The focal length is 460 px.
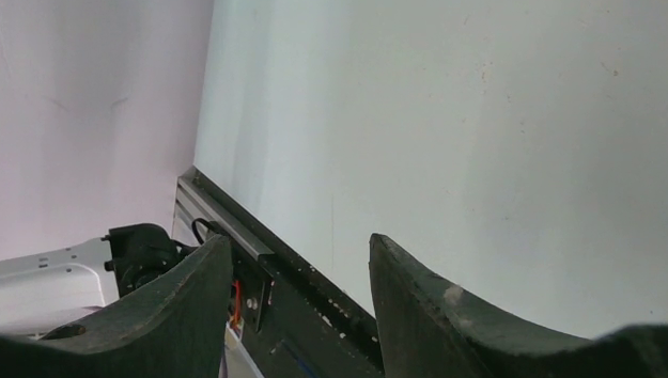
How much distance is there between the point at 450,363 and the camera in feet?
0.23

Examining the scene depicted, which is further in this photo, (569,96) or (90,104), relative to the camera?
(90,104)

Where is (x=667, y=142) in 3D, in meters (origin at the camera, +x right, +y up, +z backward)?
(0.139, 0.019, -0.200)

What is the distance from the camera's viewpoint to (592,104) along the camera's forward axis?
226 mm

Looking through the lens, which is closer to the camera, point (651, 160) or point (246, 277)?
point (651, 160)

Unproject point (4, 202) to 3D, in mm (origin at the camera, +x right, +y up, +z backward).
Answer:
(-519, -21, -684)

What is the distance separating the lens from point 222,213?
630 millimetres

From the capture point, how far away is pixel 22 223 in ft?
2.32

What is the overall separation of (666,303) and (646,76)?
0.318 feet

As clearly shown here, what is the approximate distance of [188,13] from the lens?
761mm

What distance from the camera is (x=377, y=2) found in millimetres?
364

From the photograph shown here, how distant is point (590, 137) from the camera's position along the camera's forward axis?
0.743 feet

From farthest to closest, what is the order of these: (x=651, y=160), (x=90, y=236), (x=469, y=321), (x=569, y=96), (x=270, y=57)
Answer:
1. (x=90, y=236)
2. (x=270, y=57)
3. (x=569, y=96)
4. (x=651, y=160)
5. (x=469, y=321)

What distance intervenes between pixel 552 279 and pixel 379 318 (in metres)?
0.15

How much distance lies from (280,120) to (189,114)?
374mm

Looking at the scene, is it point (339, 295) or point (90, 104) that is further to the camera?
point (90, 104)

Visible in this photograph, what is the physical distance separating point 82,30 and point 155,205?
12.35 inches

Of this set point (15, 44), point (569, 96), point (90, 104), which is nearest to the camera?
point (569, 96)

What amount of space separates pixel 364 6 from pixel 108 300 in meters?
0.38

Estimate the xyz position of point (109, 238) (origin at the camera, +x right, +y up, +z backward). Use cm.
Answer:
(-24.7, -5.5, -48.8)

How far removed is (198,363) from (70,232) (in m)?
0.78

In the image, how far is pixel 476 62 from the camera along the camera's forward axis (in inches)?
11.16

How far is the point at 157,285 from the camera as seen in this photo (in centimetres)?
9.5
